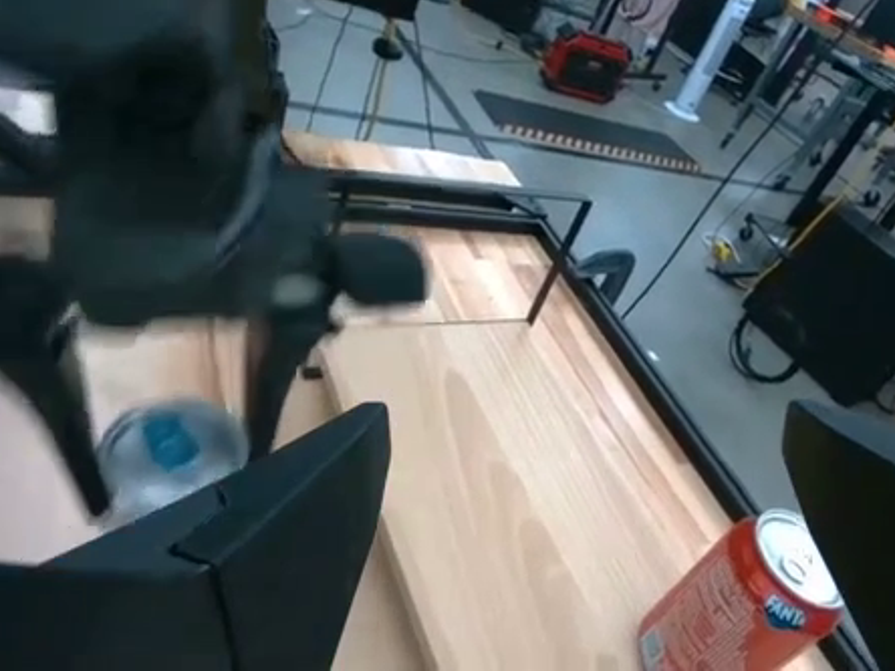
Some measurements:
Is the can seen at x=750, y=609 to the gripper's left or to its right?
Hmm, right.
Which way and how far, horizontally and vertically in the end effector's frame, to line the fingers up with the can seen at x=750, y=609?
Shift 9.5 cm to the right and 19.1 cm down.
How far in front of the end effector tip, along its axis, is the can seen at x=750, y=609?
The can seen at x=750, y=609: 15.0 cm.
